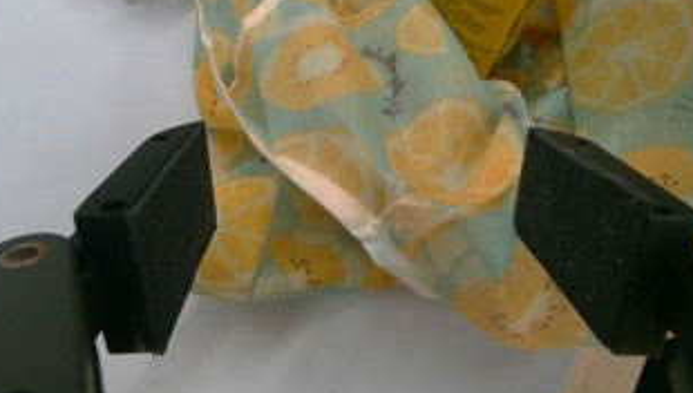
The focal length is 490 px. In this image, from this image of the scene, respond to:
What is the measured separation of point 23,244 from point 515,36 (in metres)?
0.215

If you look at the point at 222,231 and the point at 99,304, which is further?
the point at 222,231

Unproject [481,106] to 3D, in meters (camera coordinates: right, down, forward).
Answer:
(0.043, -0.029, 0.153)

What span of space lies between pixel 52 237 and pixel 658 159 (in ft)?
0.570

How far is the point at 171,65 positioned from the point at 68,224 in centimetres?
9.2

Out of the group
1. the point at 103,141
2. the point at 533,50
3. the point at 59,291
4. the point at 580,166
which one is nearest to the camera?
the point at 59,291

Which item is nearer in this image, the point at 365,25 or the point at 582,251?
the point at 582,251

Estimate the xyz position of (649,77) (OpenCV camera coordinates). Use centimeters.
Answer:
(11.2, -4.5, 18.0)

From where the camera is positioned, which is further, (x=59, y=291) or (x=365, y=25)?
(x=365, y=25)

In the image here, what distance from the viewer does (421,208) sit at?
12.3 cm

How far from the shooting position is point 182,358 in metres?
0.186

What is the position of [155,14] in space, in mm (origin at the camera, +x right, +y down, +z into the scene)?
(-104, -100, 255)

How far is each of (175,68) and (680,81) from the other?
0.218 metres

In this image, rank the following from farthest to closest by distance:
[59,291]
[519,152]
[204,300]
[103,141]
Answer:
[103,141] → [204,300] → [519,152] → [59,291]

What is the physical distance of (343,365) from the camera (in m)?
0.189

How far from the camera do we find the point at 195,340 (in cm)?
18.9

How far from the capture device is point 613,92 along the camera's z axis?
0.189m

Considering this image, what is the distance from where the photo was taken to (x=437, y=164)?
0.470ft

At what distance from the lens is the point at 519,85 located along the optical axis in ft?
0.818

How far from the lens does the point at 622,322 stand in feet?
0.261

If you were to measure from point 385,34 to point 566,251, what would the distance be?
120 mm

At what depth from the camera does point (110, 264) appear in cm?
7.3

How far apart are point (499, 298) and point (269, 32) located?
12.9 centimetres
